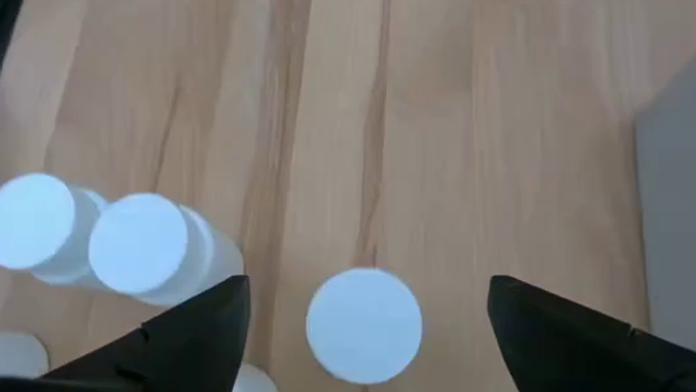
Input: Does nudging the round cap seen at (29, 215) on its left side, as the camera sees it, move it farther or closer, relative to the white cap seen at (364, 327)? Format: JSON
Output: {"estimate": "closer"}
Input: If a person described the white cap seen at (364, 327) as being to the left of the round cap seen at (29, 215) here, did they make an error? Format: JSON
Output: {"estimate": "yes"}
